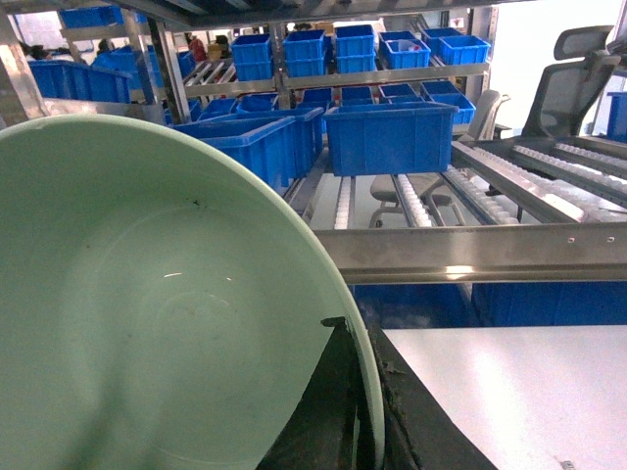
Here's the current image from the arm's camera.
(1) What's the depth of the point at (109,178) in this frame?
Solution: I'd estimate 9.4 centimetres.
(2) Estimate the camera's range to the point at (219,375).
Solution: I'd say 11.9 centimetres.
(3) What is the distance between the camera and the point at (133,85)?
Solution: Maybe 131.7 centimetres.
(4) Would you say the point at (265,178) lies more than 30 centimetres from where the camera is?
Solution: yes
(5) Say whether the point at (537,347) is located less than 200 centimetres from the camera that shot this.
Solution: yes
